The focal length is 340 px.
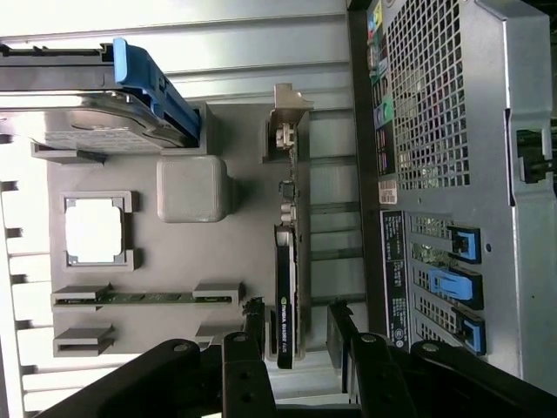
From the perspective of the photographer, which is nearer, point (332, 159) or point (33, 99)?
point (33, 99)

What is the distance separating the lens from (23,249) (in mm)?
291

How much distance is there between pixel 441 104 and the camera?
6.64 inches

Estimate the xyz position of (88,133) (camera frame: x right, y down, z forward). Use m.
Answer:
(-0.106, -0.044, 0.189)

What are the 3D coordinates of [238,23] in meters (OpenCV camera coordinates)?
(-0.033, -0.160, 0.285)

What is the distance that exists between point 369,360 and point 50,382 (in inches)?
12.76

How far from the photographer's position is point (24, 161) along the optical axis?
288 mm

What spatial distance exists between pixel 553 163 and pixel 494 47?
48 mm

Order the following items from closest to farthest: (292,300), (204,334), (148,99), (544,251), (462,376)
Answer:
(462,376) < (544,251) < (148,99) < (292,300) < (204,334)

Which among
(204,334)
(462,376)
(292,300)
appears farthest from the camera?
(204,334)

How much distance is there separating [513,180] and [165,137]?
182 mm

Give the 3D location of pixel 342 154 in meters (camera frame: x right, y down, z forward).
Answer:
(0.055, -0.050, 0.290)

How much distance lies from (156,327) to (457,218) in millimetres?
245

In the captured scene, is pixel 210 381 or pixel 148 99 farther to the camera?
pixel 148 99

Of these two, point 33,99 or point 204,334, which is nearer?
point 33,99

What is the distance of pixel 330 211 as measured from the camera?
29.3 cm

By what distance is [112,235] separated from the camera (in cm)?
27.0

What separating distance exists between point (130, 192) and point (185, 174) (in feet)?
0.493

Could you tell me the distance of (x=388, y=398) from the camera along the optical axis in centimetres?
7.6

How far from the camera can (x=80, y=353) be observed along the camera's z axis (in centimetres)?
26.4

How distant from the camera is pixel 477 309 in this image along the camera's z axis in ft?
0.485

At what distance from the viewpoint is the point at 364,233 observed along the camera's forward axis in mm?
279

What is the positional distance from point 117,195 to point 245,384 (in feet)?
0.764
